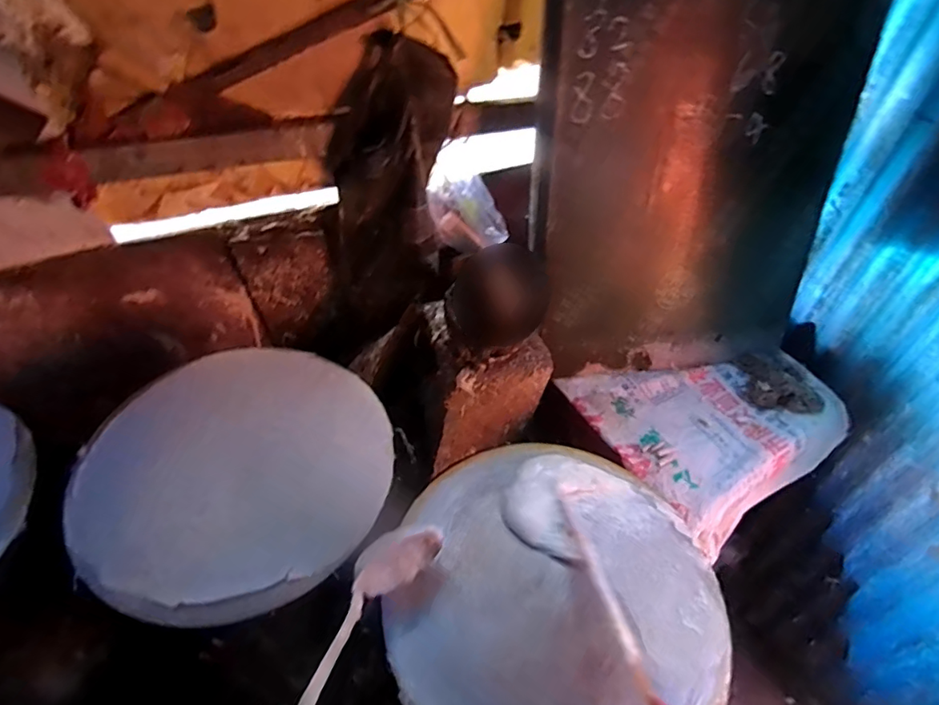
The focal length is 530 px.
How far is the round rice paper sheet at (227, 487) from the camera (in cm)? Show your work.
Edge pixels: (67, 487), (391, 487)
Physical size ≈ 40.7 cm
Apparent size = 391 − 67 = 324 px
Distance from the camera = focal length × physical size ÷ apparent size = 530 × 40.7 ÷ 324 = 66.6 cm
